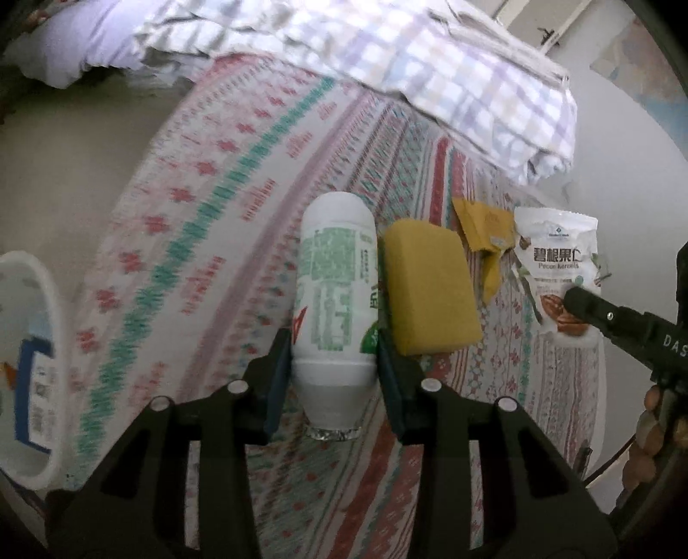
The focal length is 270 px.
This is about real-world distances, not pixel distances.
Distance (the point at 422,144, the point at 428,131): 28 mm
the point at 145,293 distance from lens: 120 mm
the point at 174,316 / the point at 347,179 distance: 161 mm
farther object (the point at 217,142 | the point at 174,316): the point at 217,142
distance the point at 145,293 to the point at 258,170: 114 mm
